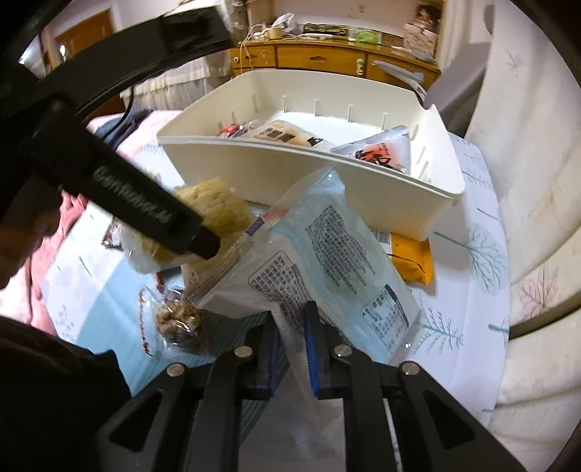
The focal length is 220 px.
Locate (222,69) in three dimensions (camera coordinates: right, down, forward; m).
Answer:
(-0.459, -1.205, 1.061)

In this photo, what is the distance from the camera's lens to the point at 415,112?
0.853 feet

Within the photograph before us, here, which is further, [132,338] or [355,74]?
[355,74]

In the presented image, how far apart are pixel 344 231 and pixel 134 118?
44.75 inches

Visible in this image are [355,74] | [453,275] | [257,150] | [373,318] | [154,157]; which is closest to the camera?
[373,318]

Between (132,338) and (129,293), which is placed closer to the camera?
(132,338)

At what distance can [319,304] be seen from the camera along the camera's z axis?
0.118m

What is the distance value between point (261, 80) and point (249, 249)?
0.361m

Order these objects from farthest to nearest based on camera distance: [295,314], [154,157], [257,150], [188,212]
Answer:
[154,157], [257,150], [295,314], [188,212]

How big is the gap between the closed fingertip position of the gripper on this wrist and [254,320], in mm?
63

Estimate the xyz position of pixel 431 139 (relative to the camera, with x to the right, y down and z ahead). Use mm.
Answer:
(179, -140, 216)

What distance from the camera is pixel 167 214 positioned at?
0.078 metres

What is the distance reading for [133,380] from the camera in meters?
0.147

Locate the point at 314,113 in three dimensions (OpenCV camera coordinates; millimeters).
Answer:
(41, -240, 335)

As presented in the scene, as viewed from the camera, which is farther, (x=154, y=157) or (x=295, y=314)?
(x=154, y=157)

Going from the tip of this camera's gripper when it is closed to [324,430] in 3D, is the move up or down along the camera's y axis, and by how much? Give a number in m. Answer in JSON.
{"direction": "down", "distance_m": 0.103}

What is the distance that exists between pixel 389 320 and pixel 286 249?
9.2cm

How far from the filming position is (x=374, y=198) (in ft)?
0.518

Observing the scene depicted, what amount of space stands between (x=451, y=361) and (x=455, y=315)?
4.6 cm

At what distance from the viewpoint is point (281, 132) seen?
238 millimetres

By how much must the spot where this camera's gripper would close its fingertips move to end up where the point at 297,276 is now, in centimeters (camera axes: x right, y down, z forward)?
(0.2, -2.3, -1.6)

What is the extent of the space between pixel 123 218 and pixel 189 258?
78 millimetres

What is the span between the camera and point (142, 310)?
185mm

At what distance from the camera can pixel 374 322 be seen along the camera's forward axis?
0.136 metres

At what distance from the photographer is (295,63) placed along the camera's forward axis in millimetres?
876

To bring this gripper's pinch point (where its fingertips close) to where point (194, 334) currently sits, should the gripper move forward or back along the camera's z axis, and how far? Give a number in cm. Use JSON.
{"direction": "forward", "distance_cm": 2.4}

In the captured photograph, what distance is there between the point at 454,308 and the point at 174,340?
255 mm
